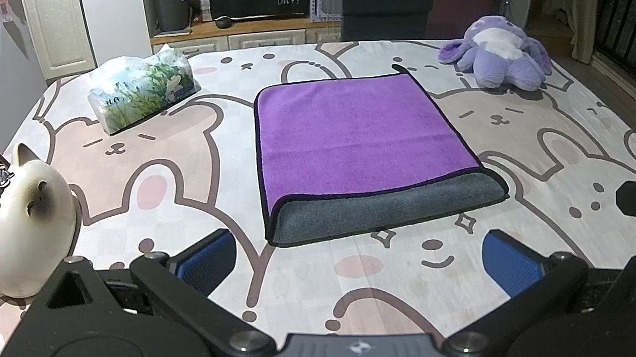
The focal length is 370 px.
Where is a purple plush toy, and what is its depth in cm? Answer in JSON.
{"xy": [500, 61], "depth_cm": 65.3}
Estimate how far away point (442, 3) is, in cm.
202.4
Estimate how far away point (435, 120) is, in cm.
58.2
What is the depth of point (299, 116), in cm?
56.7
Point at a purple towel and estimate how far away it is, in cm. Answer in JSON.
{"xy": [360, 131], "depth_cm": 54.8}
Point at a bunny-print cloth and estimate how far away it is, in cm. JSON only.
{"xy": [159, 181], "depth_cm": 44.4}
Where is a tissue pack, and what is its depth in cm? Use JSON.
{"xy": [142, 89], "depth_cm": 51.6}
